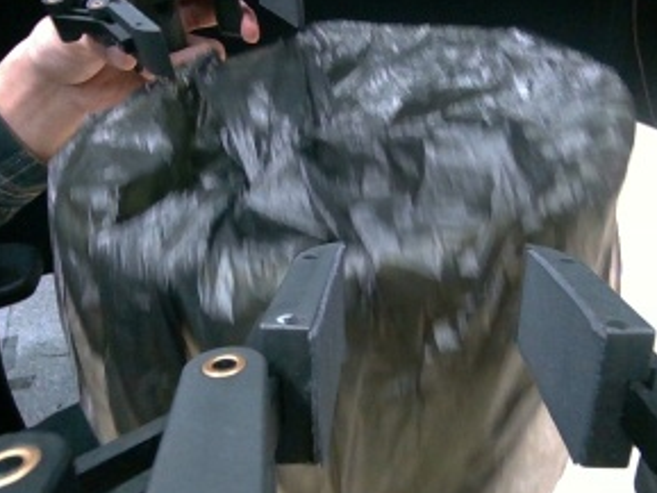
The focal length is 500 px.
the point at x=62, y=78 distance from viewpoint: 14.5 inches
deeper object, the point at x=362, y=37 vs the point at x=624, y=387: the point at x=362, y=37
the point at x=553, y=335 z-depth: 3.2 inches
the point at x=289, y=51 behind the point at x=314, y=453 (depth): 7.1 inches
